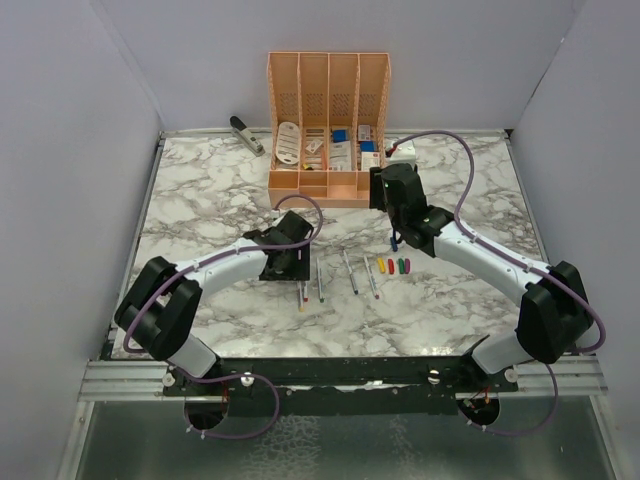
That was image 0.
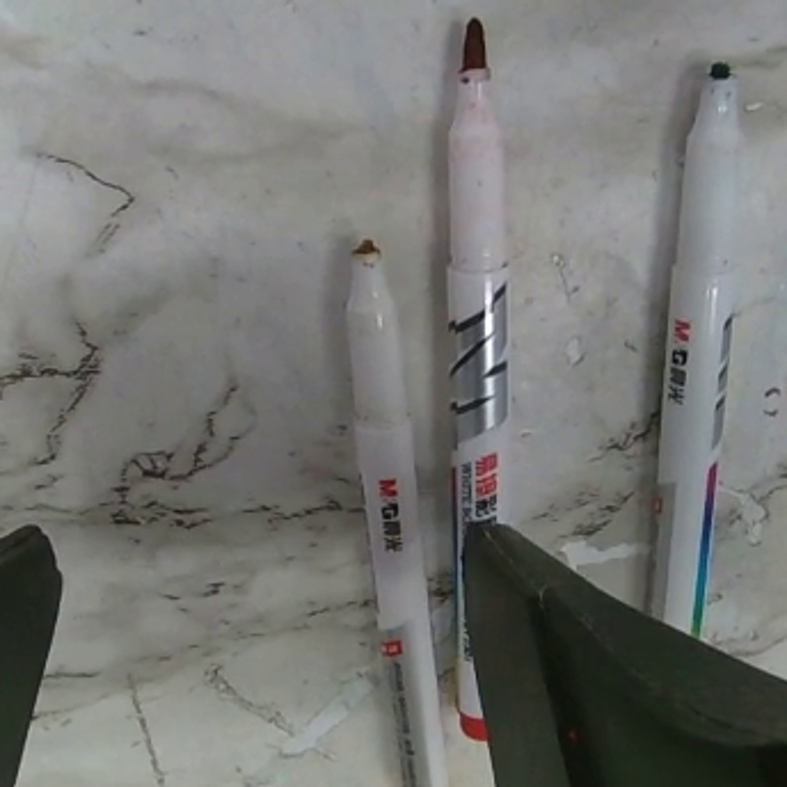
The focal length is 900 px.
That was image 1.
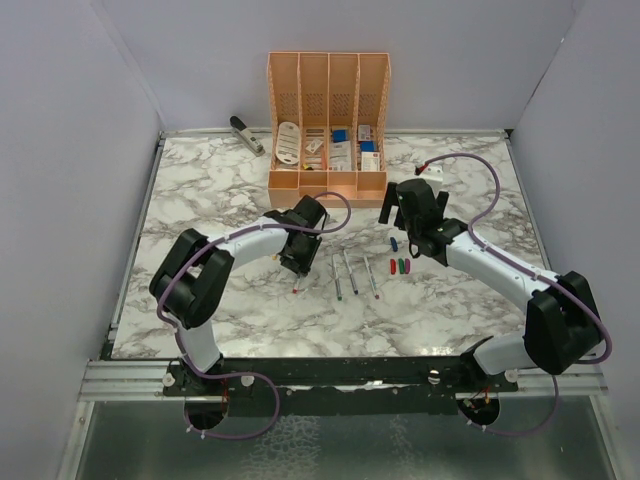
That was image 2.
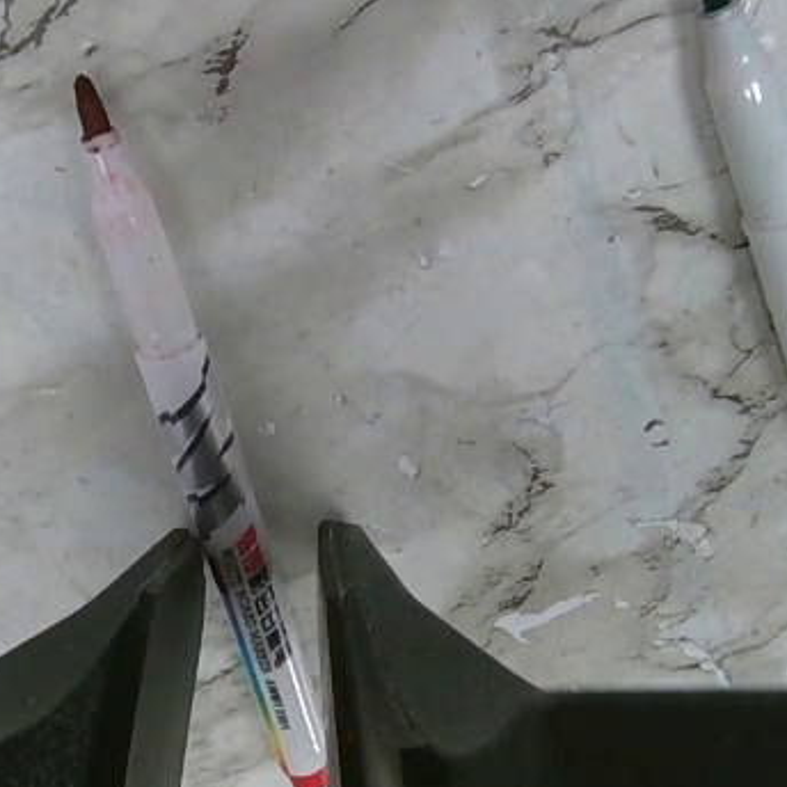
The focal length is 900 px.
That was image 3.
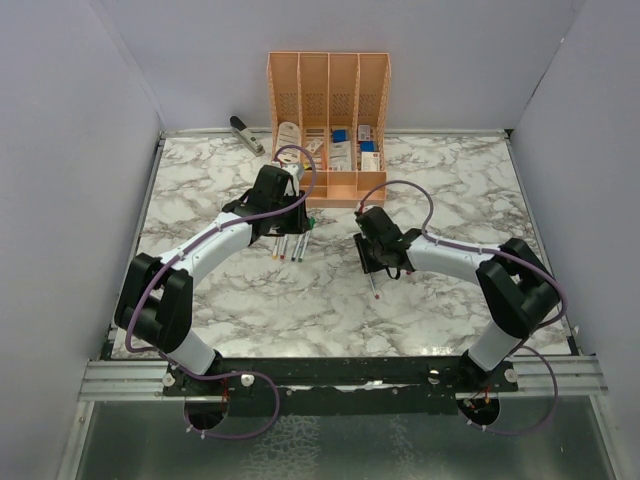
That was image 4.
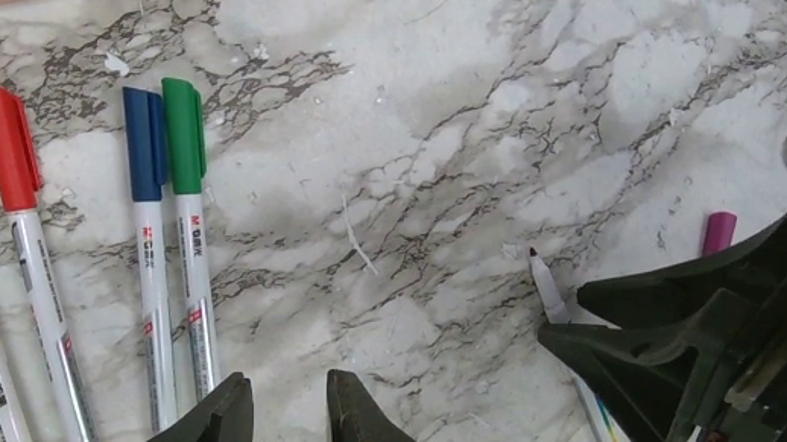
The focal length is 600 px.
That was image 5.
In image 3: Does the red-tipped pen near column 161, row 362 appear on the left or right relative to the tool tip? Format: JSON {"answer": "left"}
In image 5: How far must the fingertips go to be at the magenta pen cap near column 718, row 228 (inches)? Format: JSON {"answer_in": 11.7}
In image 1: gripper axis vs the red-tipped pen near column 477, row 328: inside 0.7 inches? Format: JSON {"answer": false}
